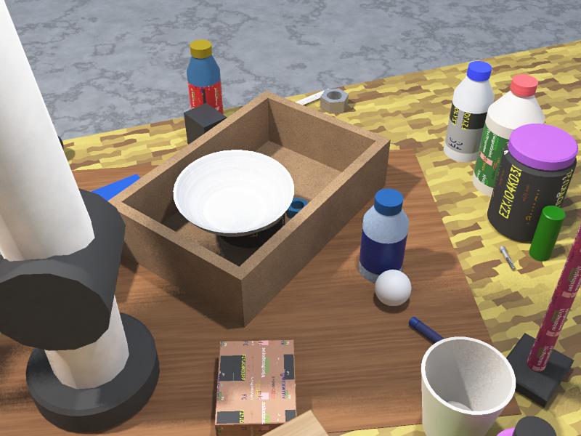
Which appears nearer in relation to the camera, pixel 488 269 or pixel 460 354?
pixel 460 354

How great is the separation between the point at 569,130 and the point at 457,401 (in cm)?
53.3

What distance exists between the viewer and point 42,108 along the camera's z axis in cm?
46.3

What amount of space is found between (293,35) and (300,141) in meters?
1.748

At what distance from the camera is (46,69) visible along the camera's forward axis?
2.389 metres

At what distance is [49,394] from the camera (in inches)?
24.36

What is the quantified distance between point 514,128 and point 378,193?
0.215 metres

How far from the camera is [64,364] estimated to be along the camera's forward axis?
23.61 inches

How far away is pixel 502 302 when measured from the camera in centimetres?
74.8

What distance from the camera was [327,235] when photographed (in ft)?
2.646

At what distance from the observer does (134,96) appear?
7.397 ft

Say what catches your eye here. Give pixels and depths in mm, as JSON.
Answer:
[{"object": "box", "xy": [255, 386], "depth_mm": 635}, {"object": "bowl", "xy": [234, 192], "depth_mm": 818}]

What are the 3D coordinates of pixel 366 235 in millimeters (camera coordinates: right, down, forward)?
(83, 19, 734)

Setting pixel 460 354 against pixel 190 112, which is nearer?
pixel 460 354

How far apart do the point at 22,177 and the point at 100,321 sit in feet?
0.452

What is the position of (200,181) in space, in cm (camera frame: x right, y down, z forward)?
(-10.9, -4.4, 81.0)

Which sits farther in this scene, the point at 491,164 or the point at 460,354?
the point at 491,164

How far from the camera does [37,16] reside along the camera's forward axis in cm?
270.5
